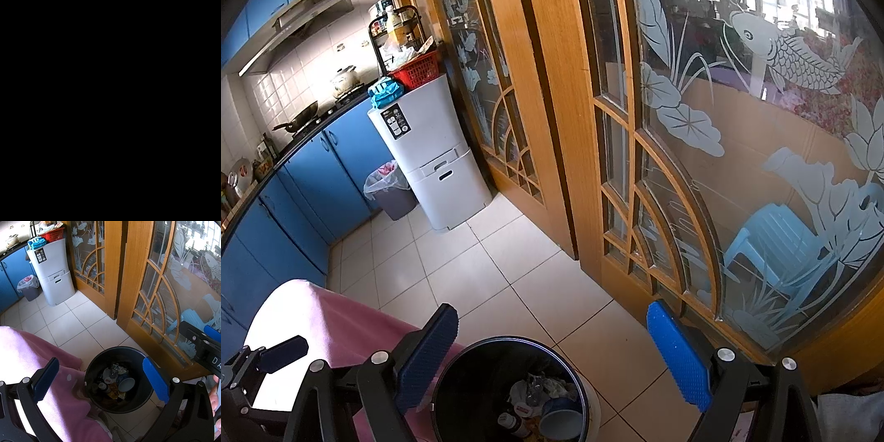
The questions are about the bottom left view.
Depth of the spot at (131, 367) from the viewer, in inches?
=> Roughly 17.3 in.
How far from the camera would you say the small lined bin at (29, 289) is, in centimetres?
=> The small lined bin at (29, 289) sits about 92.6 cm away.
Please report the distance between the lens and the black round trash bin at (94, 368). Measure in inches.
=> It's 13.5 in away.
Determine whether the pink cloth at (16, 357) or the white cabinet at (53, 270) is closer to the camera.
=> The pink cloth is the nearer one.
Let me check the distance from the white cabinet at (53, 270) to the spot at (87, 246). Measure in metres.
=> Approximately 0.385 m.
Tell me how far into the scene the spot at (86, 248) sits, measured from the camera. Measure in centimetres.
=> Maybe 59.8 cm.
